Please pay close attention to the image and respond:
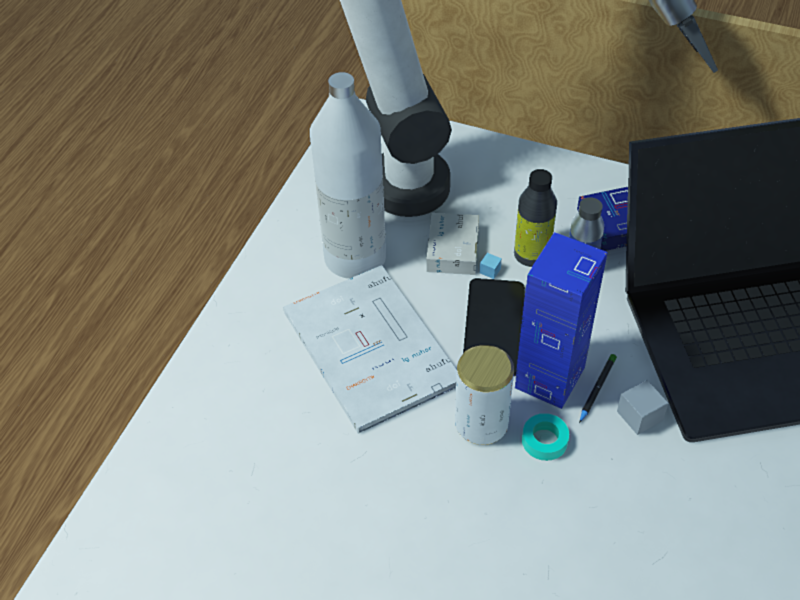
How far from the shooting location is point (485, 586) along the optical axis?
3.856 feet

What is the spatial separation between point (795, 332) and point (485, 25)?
756mm

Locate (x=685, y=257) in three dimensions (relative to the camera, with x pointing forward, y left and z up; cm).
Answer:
(140.8, -38.0, 5.7)

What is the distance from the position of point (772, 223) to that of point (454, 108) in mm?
727

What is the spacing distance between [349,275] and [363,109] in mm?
266

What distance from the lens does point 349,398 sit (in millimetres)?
1321

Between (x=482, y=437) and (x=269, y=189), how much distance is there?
1.757 metres

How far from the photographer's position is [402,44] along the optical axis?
1.327 m

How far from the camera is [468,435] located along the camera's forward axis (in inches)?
50.37

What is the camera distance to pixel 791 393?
1.315 metres

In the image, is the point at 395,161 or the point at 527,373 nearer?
the point at 527,373

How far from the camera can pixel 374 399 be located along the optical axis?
1320mm

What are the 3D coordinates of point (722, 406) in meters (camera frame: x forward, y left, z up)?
(1.305, -0.398, -0.132)

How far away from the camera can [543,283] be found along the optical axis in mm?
1166

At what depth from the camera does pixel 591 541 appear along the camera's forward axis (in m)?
1.207

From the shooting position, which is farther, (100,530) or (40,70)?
(40,70)

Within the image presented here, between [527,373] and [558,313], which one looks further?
[527,373]
